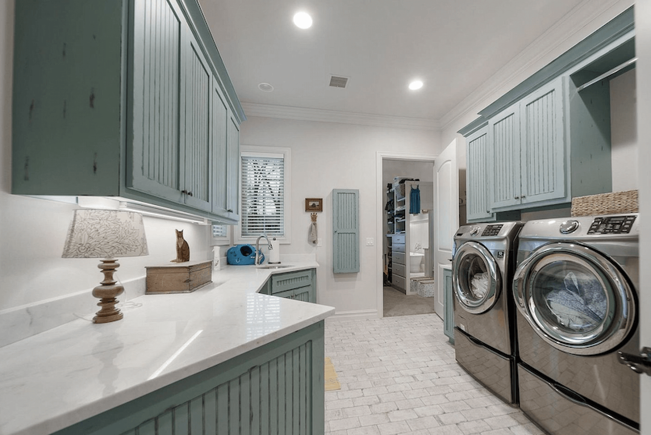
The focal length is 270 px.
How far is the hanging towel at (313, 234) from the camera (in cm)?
359.6
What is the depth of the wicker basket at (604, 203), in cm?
145.0
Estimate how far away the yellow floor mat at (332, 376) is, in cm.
217.8
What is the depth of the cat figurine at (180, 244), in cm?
185.7
